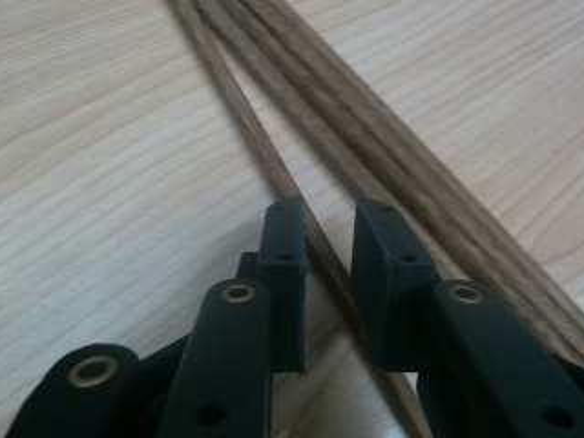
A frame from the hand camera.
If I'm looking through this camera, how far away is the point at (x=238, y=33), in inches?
5.5 inches
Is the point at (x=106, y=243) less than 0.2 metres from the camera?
yes
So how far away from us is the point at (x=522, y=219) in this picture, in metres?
0.125 metres
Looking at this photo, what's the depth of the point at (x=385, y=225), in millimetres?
85 millimetres
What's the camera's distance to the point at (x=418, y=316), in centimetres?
7.5 centimetres
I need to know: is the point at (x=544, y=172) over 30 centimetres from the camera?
no
